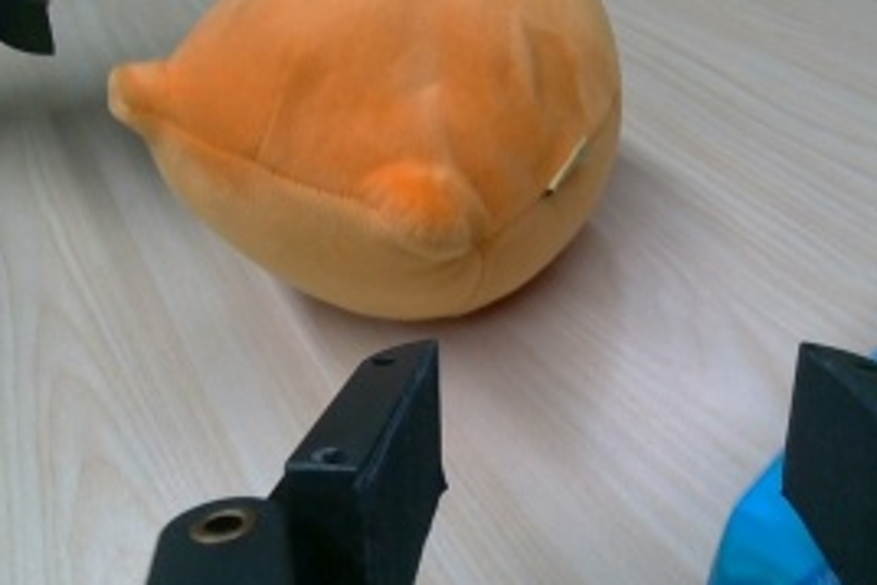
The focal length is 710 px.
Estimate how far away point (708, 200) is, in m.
0.274
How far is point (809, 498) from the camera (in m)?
0.092
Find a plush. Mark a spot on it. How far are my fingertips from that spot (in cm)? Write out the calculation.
Where the fingertips would meet: pixel (601, 381), depth: about 11.2 cm
Plush: pixel (394, 129), depth: about 17.7 cm
Forward = object depth - fingertip depth = 17.7 - 11.2 = 6.5 cm
Right of the fingertips: about -4.7 cm
Down from the fingertips: about -5.9 cm
Distance = sqrt(forward^2 + right^2 + down^2) = sqrt(6.5^2 + (-4.7)^2 + (-5.9)^2) = 10.0 cm
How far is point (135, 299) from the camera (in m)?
0.259
